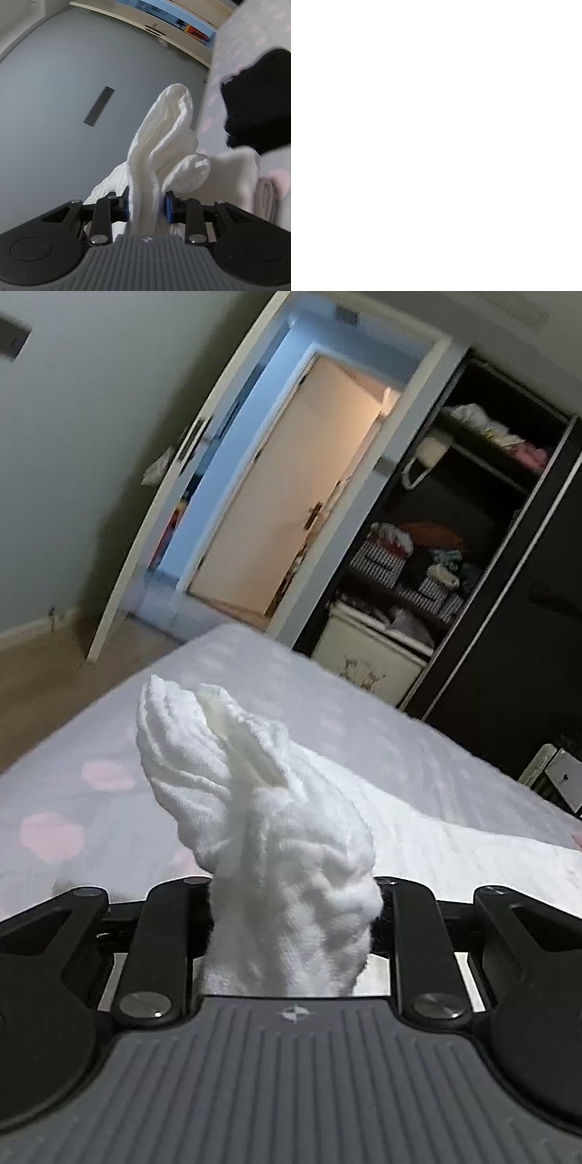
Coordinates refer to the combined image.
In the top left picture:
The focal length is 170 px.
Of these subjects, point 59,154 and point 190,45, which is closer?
point 59,154

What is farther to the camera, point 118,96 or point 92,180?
point 118,96

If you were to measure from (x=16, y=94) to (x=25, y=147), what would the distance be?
54.0cm

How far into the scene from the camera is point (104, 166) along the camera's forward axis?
51.54 inches

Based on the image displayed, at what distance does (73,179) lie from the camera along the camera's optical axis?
1.213 meters

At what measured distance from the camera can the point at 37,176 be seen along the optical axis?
1.126 meters

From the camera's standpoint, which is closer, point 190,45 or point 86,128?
point 86,128

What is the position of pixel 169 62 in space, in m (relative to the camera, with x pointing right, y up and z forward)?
(0.261, 0.953, 1.746)

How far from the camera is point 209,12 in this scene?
225.0cm

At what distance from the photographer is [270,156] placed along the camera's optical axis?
0.993 feet

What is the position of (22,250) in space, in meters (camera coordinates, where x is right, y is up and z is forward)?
(-0.046, -0.038, 0.040)

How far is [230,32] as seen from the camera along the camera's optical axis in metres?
0.801

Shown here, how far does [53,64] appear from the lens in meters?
1.359

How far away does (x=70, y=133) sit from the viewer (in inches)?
50.57

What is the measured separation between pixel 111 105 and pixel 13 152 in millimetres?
970

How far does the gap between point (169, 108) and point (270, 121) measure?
0.238m

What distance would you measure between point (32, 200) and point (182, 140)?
138.7cm

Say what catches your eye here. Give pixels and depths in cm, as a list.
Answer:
- black garment (270, 112): 24.4 cm
